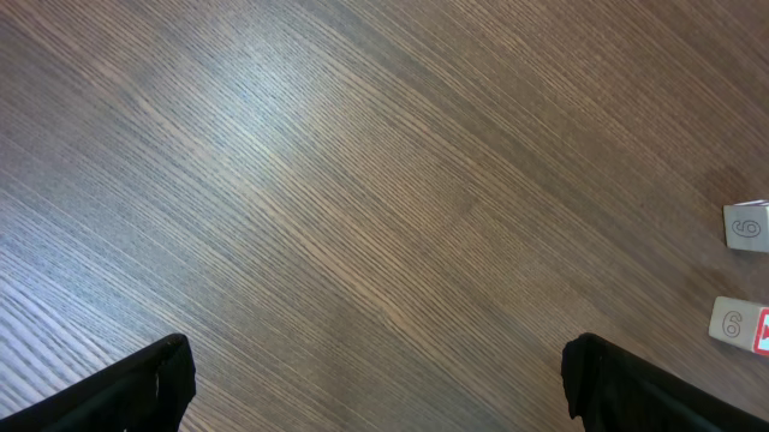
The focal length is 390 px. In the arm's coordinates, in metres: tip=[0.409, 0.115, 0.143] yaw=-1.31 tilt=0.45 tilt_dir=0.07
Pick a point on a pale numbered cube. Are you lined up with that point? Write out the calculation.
Pale numbered cube: at (746, 216)
Going straight down, the gripper lands at: (363, 266)
Offset right in the picture ≈ 0.252 m
Offset up in the picture ≈ 0.033 m
Picture right, in the arm's axes = (cos(yaw), sin(yaw)) = (cos(-1.31), sin(-1.31)) = (0.258, -0.966)
Picture up, in the arm's axes = (-sin(yaw), cos(yaw)) = (0.966, 0.258)
Move = offset right * picture right + offset up * picture up = 0.252 * (0.258, -0.966) + 0.033 * (0.966, 0.258) = (0.097, -0.235) m
New position = tip + move = (0.409, 0.115) + (0.097, -0.235) = (0.506, -0.120) m
Length of the move = sqrt(0.097^2 + (-0.235)^2) = 0.254 m
Lined up (within 0.02 m)? 0.254 >= 0.02, so no
